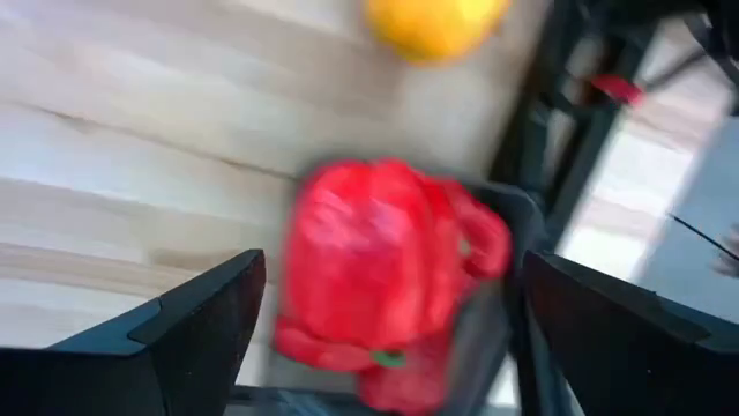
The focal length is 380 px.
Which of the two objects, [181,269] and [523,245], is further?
[181,269]

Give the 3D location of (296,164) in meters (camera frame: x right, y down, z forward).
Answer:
(-0.050, -0.030, 0.266)

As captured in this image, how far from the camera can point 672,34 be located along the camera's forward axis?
267 millimetres

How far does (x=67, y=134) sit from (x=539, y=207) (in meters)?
0.308

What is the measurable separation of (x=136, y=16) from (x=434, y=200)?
0.663ft

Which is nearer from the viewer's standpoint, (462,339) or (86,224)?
(86,224)

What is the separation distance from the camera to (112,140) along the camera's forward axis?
23.9 centimetres

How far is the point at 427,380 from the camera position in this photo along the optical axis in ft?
0.921

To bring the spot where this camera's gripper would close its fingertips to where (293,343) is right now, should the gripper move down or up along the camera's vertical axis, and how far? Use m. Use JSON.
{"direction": "down", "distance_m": 0.069}

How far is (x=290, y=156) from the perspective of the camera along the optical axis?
26.3 cm

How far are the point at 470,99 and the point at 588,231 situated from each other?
0.163 metres

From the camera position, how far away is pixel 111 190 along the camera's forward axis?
0.250 metres

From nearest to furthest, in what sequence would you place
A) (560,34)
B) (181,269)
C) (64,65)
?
1. (64,65)
2. (560,34)
3. (181,269)

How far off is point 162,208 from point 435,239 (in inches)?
7.62

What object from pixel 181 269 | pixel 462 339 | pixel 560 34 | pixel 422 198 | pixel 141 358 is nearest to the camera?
pixel 141 358

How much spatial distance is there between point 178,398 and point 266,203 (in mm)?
214

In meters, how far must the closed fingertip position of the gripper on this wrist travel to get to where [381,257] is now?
0.064

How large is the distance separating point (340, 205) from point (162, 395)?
0.120m

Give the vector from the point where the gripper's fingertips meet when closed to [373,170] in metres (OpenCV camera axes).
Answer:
(-0.008, -0.036, 0.068)

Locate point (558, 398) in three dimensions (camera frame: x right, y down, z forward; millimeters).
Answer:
(105, 105, 205)

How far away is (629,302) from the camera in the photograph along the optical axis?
0.071 meters

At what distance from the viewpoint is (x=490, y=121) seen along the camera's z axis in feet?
0.916

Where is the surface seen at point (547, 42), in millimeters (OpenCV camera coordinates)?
(122, -112, 252)

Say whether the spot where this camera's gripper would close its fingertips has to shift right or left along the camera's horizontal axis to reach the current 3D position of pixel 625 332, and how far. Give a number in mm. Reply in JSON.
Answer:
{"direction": "right", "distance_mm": 38}

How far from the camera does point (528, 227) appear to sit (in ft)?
0.775

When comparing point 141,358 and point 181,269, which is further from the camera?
point 181,269

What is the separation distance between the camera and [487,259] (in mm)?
205
